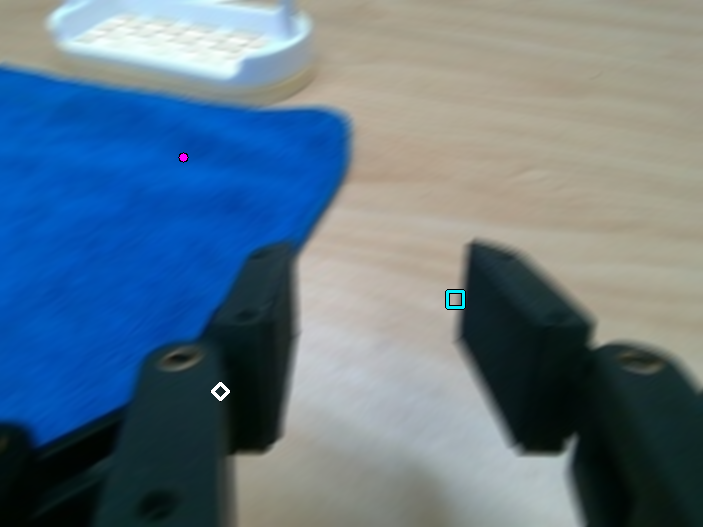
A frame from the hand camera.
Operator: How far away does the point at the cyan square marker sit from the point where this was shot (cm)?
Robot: 16.3 cm
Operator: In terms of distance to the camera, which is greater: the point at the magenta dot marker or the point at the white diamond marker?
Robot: The point at the magenta dot marker
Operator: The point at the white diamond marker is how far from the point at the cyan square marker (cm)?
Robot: 11.4 cm
